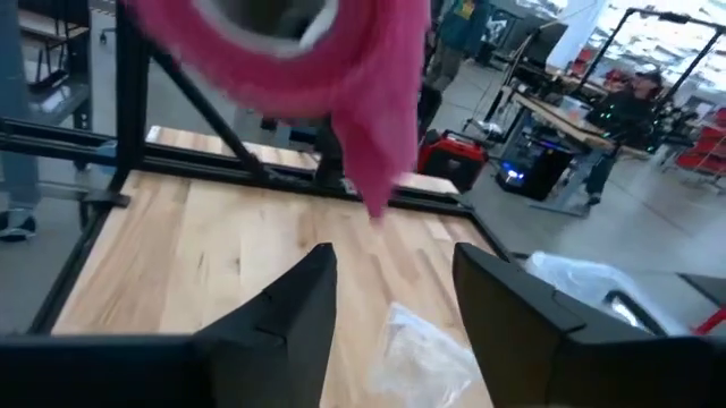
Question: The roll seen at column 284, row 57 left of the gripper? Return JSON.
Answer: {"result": true}

